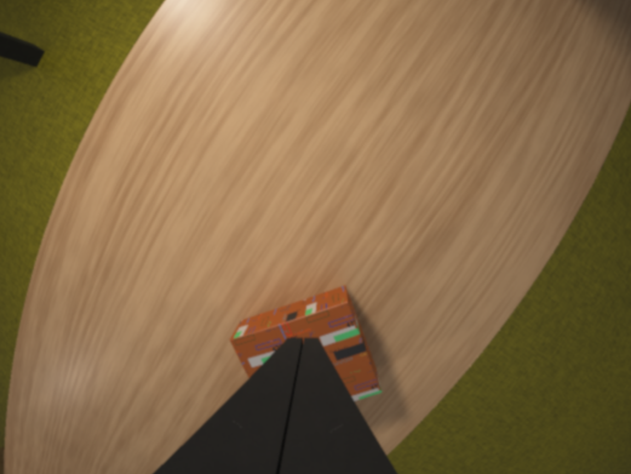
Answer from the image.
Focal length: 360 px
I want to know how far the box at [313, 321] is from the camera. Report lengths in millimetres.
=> About 329 mm
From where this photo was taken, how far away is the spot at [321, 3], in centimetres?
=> About 32.6 cm
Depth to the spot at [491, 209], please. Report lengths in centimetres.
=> About 35.6 cm
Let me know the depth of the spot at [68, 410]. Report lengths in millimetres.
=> About 429 mm
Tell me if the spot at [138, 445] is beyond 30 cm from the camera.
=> Yes
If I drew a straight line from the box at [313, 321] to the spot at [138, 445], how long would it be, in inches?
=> About 14.2 in
